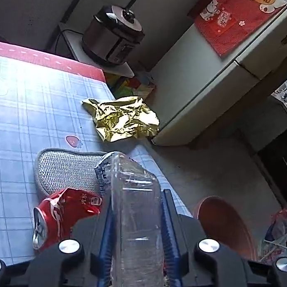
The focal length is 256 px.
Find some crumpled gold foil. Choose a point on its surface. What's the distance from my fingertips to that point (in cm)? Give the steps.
Where the fingertips would meet: pixel (137, 202), depth ≈ 13.1 cm
Crumpled gold foil: pixel (122, 119), depth ≈ 50.4 cm
Ahead = object depth - fingertip depth = 50.4 - 13.1 = 37.3 cm
Right of the fingertips ≈ -2.9 cm
Down from the fingertips ≈ -6.8 cm
Distance = sqrt(ahead^2 + right^2 + down^2) = sqrt(37.3^2 + (-2.9)^2 + (-6.8)^2) = 38.0 cm
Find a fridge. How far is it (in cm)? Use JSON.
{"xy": [224, 78], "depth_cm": 148.8}
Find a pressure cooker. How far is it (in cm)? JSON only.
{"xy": [114, 37], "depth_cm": 115.0}
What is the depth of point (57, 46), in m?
1.335
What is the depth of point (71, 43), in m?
1.220
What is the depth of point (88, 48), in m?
1.227
